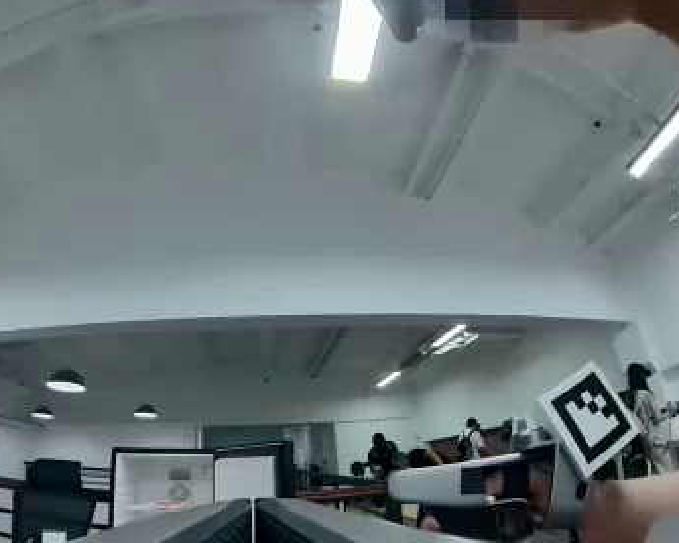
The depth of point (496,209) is 134.6 in.
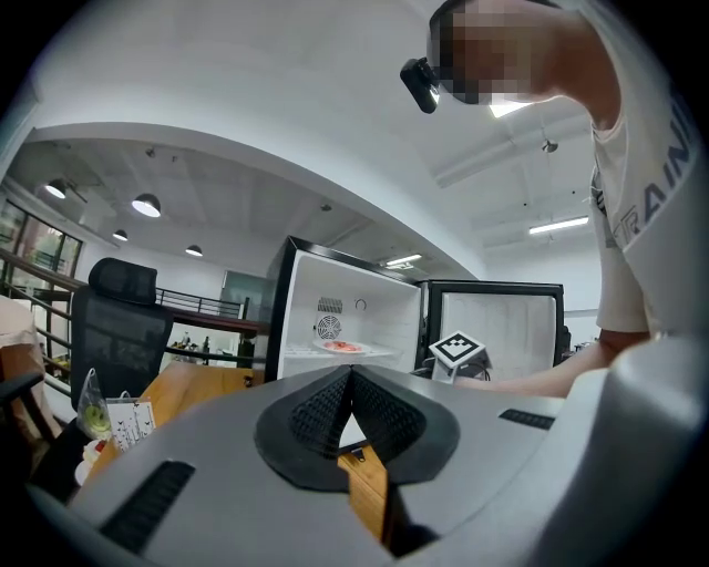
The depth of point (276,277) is 11.1 in.
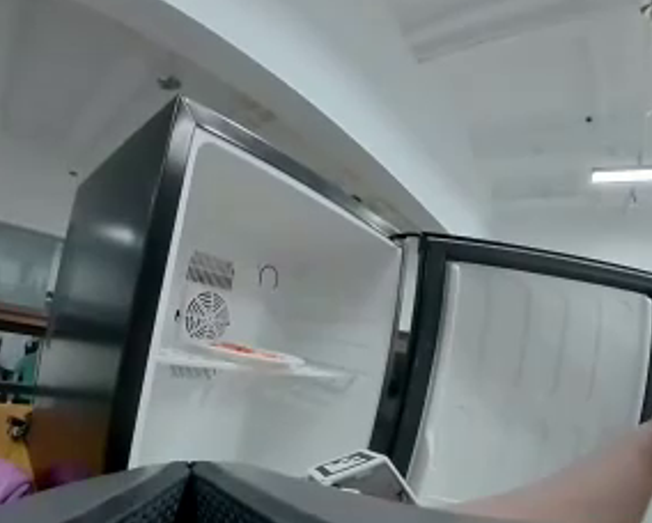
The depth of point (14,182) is 131.4 in.
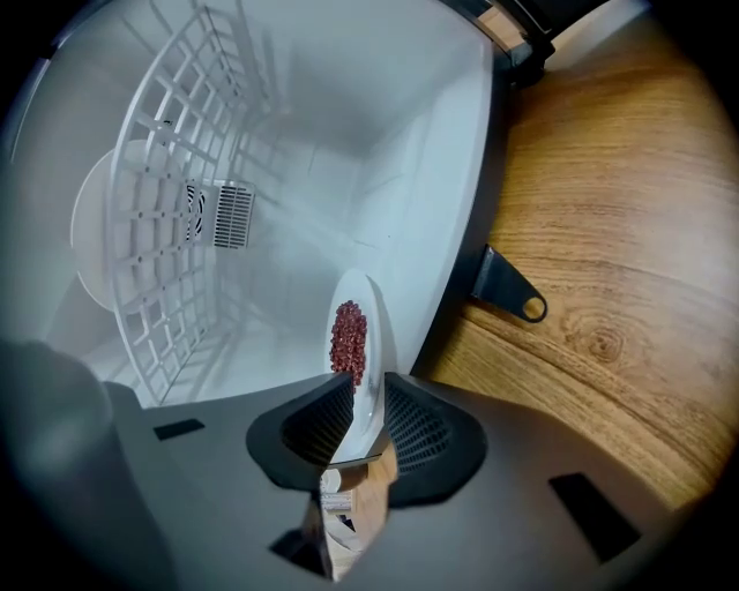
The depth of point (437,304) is 3.7 in.
